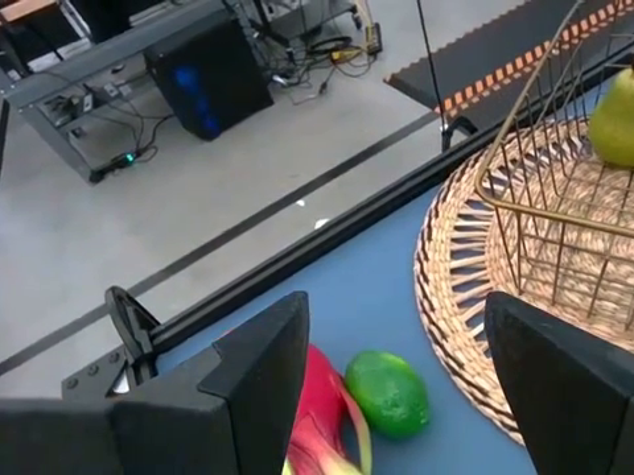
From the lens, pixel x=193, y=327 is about 0.42 metres away.
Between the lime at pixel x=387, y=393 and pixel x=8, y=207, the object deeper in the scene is pixel x=8, y=207.
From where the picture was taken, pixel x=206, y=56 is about 2.25 metres away.
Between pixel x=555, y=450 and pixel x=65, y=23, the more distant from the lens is pixel x=65, y=23.
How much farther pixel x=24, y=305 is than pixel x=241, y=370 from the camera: 1.97 metres.
